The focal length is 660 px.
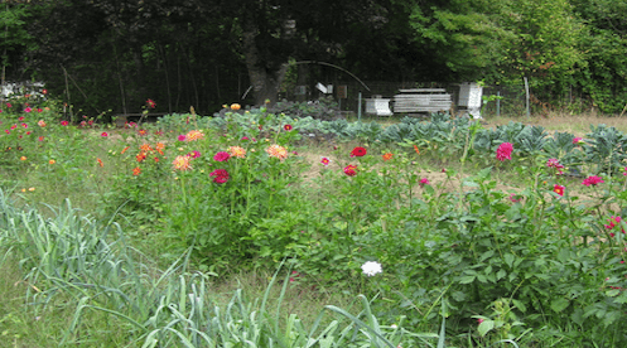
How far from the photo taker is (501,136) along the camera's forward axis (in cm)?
713

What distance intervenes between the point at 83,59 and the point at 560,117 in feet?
37.6

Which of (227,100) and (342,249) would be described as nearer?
(342,249)

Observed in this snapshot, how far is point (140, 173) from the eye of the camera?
4487 millimetres

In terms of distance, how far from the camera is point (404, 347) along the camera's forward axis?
93.7 inches

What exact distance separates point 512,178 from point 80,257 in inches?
160

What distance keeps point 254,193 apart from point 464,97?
13249 millimetres

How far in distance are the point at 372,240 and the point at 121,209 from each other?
2.07m

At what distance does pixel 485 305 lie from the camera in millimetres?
2680

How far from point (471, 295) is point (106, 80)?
1513cm

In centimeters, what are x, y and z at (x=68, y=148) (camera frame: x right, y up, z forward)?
(-205, 22, 579)

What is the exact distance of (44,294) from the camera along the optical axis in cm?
290

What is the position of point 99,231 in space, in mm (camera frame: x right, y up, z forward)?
(-1292, -350, 4135)

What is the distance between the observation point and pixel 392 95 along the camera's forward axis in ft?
50.5

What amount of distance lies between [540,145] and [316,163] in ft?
7.69

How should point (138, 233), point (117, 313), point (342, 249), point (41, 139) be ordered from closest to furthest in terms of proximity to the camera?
point (117, 313), point (342, 249), point (138, 233), point (41, 139)

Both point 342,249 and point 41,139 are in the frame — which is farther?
point 41,139

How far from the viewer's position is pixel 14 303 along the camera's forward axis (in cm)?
293

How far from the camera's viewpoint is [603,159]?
5778 mm

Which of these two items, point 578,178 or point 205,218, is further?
point 578,178

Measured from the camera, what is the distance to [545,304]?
2.61 meters

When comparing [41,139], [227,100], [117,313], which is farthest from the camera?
[227,100]

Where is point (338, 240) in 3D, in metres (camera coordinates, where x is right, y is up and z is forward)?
(0.13, -0.33, 3.29)
